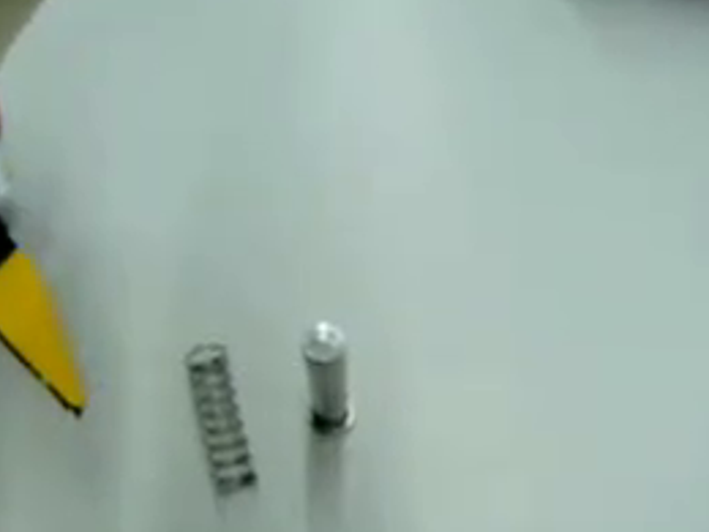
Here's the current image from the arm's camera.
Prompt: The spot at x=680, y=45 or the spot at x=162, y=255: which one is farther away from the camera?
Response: The spot at x=680, y=45

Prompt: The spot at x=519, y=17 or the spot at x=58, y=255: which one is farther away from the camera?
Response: The spot at x=519, y=17

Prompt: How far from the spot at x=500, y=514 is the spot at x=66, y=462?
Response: 0.161m

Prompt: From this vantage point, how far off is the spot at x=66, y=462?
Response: 0.187m

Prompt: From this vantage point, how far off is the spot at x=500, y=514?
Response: 0.177m

